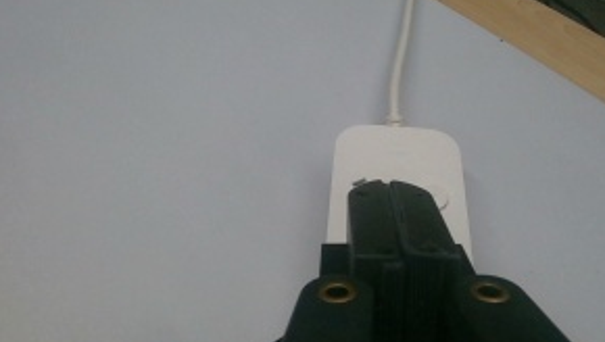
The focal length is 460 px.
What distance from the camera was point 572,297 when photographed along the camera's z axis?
21.8cm

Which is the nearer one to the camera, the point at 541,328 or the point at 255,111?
the point at 541,328

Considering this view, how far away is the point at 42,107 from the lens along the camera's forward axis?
30.5cm

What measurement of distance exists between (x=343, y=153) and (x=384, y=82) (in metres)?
0.101

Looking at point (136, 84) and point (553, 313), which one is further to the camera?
point (136, 84)

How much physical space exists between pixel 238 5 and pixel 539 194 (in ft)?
0.867

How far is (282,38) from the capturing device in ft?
1.131

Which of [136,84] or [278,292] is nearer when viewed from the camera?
[278,292]

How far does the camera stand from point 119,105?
12.02 inches

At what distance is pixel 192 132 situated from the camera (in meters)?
0.290

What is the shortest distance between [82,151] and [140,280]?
0.098m

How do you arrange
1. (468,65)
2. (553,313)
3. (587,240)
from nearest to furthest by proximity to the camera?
(553,313)
(587,240)
(468,65)

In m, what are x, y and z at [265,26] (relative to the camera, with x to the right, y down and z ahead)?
(-0.027, -0.111, 0.354)

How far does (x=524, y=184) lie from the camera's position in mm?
260

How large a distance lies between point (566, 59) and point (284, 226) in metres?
0.275

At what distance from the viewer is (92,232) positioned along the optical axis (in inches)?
9.78

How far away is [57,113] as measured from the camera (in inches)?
11.88

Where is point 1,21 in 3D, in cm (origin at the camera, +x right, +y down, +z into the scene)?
(-22.4, -11.1, 35.9)

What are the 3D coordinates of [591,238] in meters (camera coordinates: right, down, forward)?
(0.160, 0.037, 0.237)

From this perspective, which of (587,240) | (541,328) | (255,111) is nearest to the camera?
(541,328)

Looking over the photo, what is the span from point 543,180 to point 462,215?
86mm

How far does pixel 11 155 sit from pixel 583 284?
330 millimetres

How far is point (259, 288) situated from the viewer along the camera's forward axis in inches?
8.93
